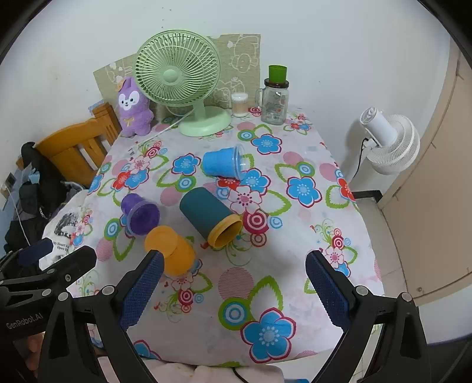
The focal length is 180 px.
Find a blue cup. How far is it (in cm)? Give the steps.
Position in the image: (227, 162)
Opposite edges: (221, 149), (228, 177)
Size in pixels = sqrt((228 - 221)^2 + (177 - 149)^2) = 29 px
True size ≈ 6.2 cm
Depth = focal length * true size / size in pixels = 180 * 6.2 / 29 = 38.5 cm
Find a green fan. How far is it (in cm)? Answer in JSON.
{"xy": [177, 64], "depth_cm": 29.4}
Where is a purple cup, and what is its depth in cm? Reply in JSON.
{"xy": [141, 211], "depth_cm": 30.6}
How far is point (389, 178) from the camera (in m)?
0.99
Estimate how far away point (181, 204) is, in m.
0.33
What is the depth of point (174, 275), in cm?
27.7
